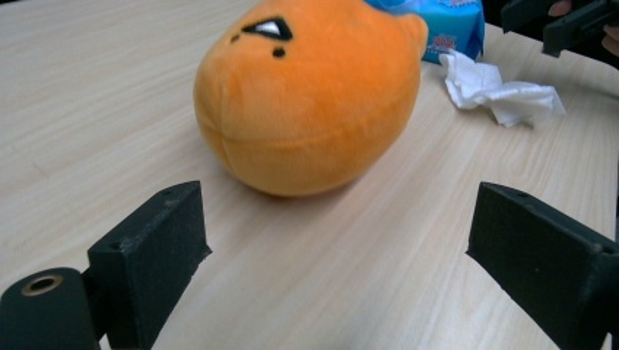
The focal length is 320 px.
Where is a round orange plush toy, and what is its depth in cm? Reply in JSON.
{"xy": [305, 89], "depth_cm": 13.9}
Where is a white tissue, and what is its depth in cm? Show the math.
Position in the image: (521, 101)
Edge pixels: (448, 76), (550, 114)
Size in pixels = sqrt((550 - 448)^2 + (114 - 76)^2) = 109 px
True size: about 9.5 cm
Depth = focal length * true size / size in pixels = 320 * 9.5 / 109 = 27.9 cm
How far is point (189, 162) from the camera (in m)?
0.223
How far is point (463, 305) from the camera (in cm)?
17.4
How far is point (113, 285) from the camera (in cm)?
6.1
